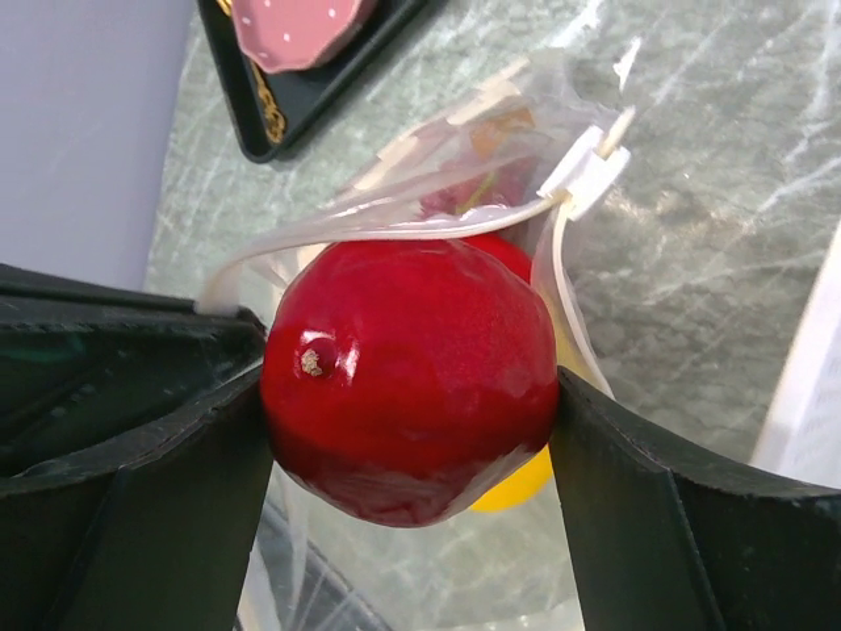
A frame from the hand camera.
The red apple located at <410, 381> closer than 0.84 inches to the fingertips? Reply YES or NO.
NO

